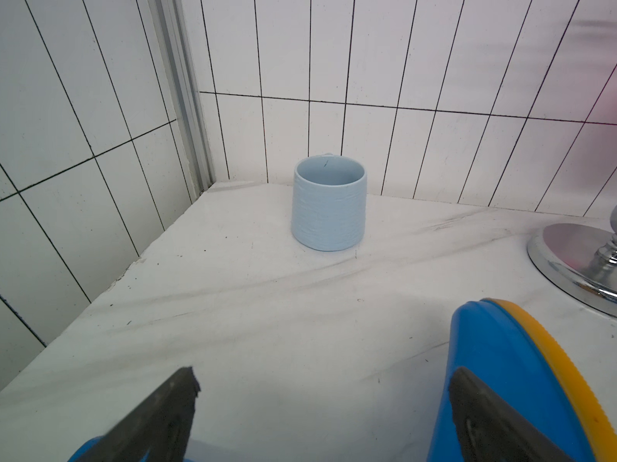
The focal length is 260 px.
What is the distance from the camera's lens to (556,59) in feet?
1.12

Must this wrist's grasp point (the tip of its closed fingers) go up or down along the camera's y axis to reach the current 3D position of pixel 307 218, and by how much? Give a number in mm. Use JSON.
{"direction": "up", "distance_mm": 65}

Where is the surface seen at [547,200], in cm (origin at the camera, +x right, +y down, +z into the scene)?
(40.0, -4.9, 43.0)

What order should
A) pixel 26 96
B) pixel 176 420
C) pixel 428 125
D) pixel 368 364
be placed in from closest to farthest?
pixel 176 420 < pixel 368 364 < pixel 26 96 < pixel 428 125

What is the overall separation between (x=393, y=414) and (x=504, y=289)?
191mm

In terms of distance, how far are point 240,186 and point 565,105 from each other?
493 millimetres

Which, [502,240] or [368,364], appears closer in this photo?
[368,364]

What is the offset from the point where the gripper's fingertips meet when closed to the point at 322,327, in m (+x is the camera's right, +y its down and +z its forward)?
(0.013, 0.034, 0.146)

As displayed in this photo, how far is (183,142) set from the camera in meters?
0.47

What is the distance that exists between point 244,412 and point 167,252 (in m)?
0.20

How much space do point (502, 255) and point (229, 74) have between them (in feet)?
1.53

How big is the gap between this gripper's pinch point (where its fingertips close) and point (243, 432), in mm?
121

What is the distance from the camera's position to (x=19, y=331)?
0.24 m

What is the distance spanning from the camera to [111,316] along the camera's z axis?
0.789 feet

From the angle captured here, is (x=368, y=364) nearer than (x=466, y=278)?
Yes

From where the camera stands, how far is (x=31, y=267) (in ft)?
0.85

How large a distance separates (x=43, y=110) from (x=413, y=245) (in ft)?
1.42

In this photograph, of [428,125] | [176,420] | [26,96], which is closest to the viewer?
[176,420]

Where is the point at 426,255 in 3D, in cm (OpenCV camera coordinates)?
(14.6, 2.8, 32.1)

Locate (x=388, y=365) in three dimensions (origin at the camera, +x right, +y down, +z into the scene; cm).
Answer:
(6.7, 10.5, 21.6)

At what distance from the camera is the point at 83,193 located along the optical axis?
1.006ft

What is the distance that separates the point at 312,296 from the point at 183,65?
1.303ft

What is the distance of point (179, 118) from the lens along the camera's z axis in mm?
447

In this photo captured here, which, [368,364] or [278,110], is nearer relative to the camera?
[368,364]

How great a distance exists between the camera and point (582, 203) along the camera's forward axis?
0.42 meters

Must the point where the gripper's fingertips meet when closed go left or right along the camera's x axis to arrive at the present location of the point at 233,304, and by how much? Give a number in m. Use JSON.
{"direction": "left", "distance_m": 0.075}

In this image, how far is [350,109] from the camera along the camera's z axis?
413 millimetres
